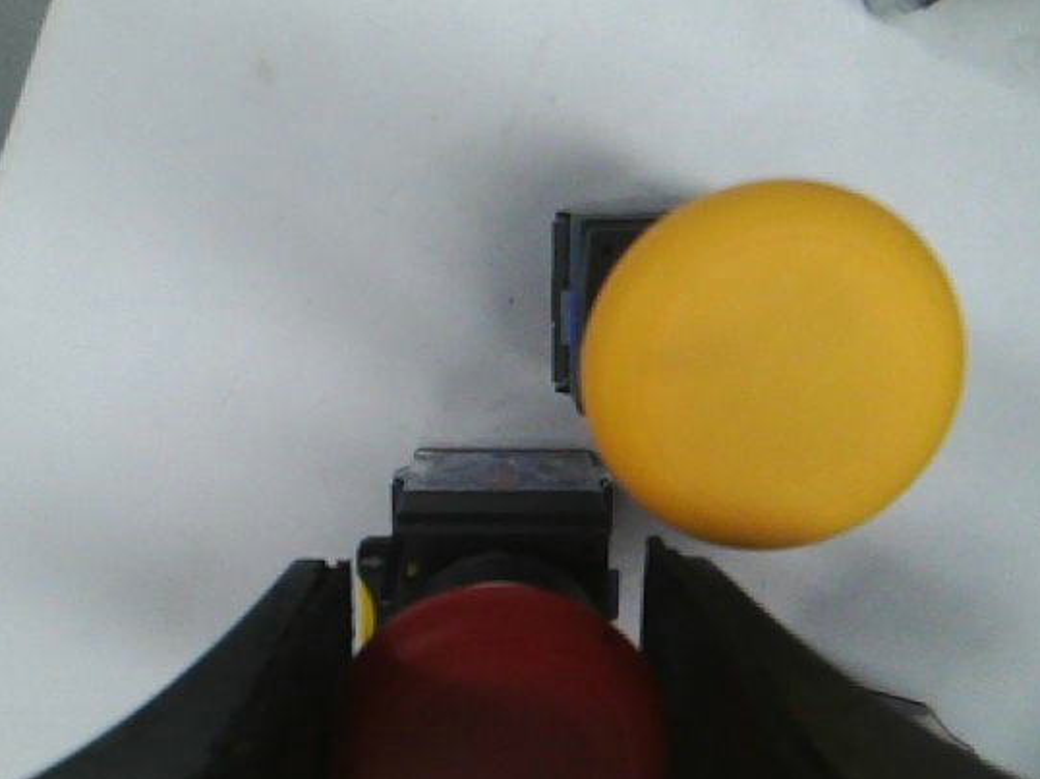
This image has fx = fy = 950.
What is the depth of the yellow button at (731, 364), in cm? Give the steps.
Actual size ~ 3.8 cm
Edge pixels: (582, 364), (963, 364)
Apparent size = 963 - 582 = 381 px
Depth = focal length * actual size / apparent size = 950 * 3.8 / 381 = 9.5 cm
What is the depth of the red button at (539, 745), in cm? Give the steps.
Actual size ~ 3.6 cm
Edge pixels: (339, 745), (664, 745)
Apparent size = 664 - 339 = 325 px
Depth = focal length * actual size / apparent size = 950 * 3.6 / 325 = 10.5 cm
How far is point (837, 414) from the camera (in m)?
0.10
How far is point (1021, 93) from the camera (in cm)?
16.3
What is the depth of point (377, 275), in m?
0.17
